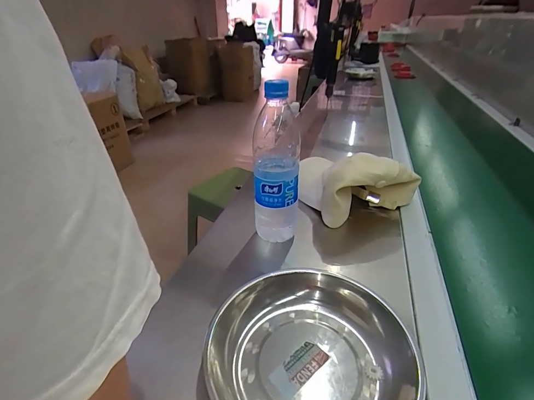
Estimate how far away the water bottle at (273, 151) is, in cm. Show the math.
Endpoints: (276, 79), (276, 242)
Actual size ≈ 22.3 cm
Size in pixels = 242 - 79 = 163 px
Focal length ≈ 310 px
Distance from the camera = focal length * actual size / size in pixels = 310 * 22.3 / 163 = 42.4 cm
